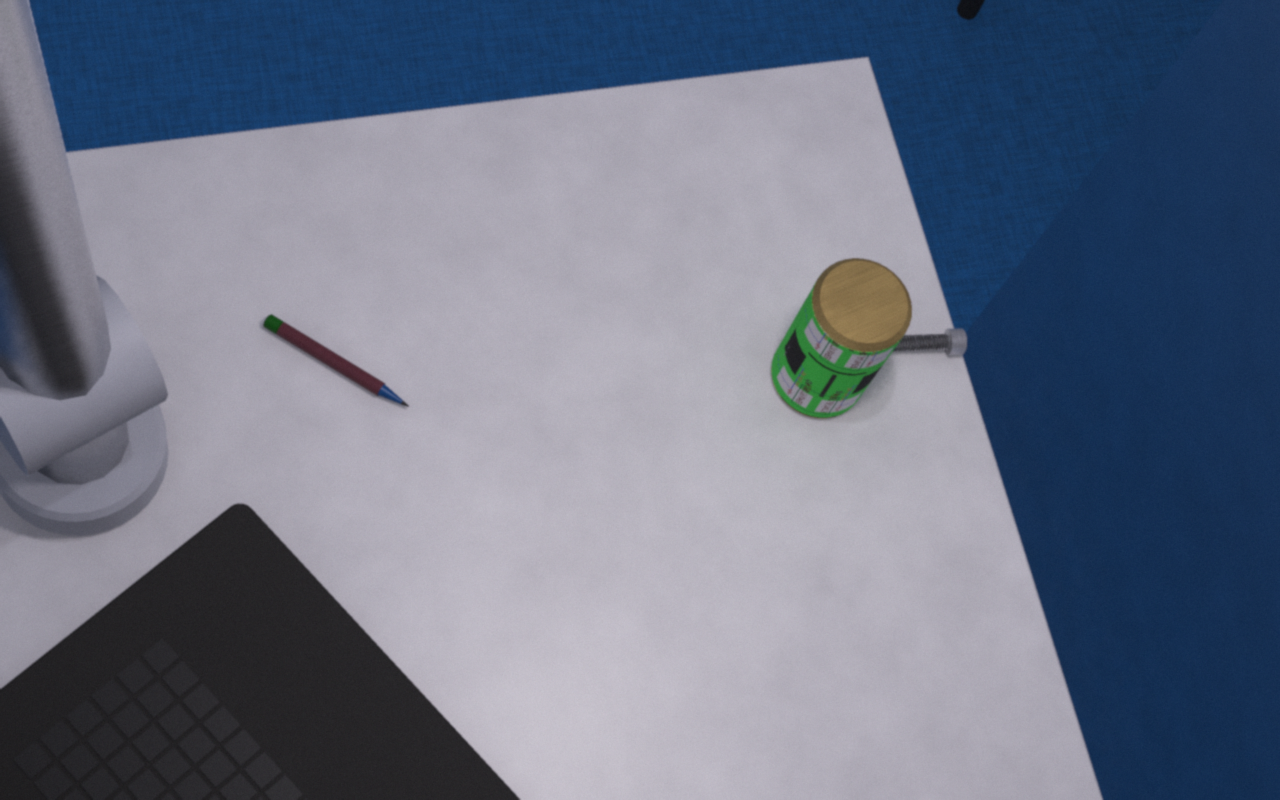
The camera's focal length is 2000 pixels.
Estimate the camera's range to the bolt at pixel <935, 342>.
about 140 cm

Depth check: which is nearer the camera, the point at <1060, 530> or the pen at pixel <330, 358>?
the pen at pixel <330, 358>

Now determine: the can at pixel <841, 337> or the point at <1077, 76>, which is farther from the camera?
the point at <1077, 76>

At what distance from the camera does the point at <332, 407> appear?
about 132 cm

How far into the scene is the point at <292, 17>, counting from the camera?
about 247 cm

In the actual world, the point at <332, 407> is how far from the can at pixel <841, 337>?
about 34 cm

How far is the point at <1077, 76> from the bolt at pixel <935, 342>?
about 136 cm

